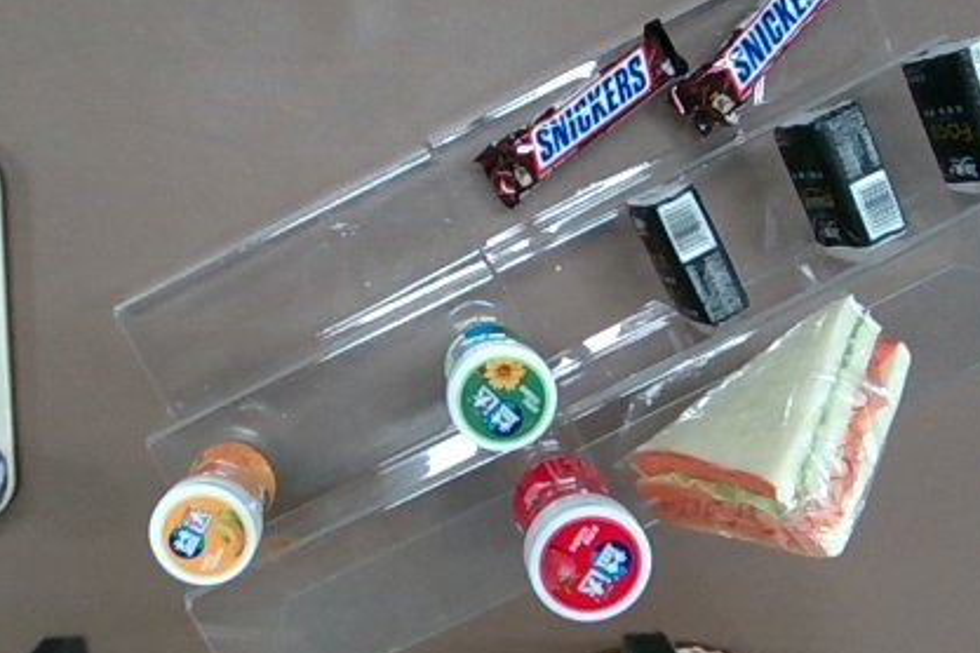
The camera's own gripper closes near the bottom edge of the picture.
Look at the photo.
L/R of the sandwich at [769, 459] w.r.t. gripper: Right.
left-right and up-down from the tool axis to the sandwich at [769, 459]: 15.5 centimetres right, then 2.9 centimetres down.
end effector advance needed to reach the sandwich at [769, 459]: 22.5 centimetres.
